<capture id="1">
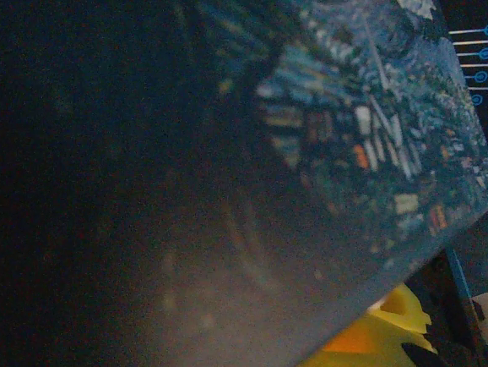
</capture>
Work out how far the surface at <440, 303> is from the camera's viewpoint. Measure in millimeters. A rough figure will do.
124
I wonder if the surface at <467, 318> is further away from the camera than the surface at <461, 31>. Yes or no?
No
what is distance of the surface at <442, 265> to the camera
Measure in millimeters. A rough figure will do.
132
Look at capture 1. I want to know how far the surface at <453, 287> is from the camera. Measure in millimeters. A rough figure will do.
128
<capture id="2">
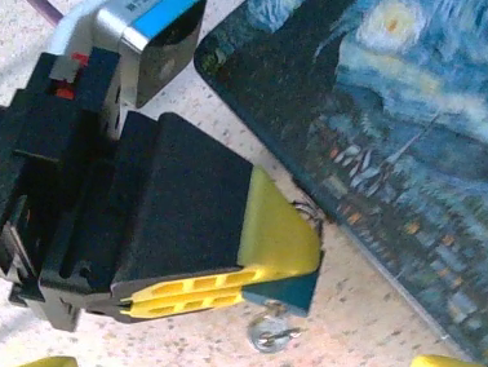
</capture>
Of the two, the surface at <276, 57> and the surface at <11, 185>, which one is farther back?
surface at <276, 57>
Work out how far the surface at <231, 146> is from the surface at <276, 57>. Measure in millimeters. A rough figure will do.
92
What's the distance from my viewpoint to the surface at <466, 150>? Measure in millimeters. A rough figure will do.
151
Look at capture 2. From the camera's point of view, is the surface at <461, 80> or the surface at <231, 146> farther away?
surface at <231, 146>
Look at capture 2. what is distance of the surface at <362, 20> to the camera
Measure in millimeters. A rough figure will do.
187
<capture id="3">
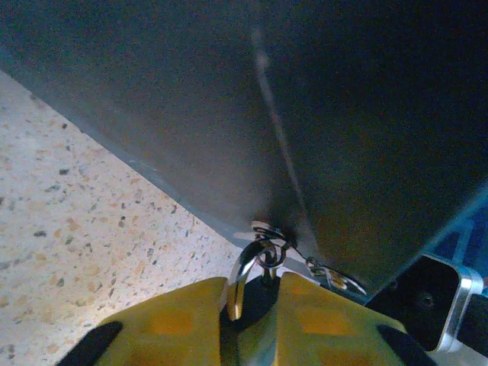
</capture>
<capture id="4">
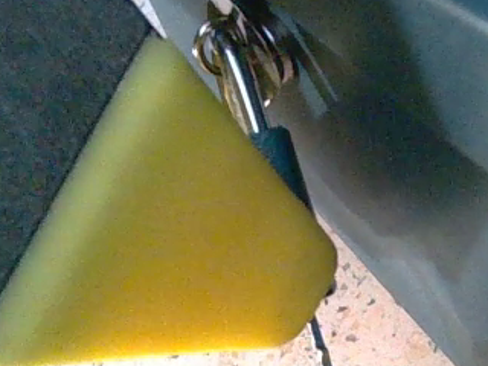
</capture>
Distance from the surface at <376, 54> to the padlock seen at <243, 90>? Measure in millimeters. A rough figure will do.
34
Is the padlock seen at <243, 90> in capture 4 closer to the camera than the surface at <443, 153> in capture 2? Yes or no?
Yes
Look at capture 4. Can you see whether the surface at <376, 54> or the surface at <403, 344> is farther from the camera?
surface at <403, 344>
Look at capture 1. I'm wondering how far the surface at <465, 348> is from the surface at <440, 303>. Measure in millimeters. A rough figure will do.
16
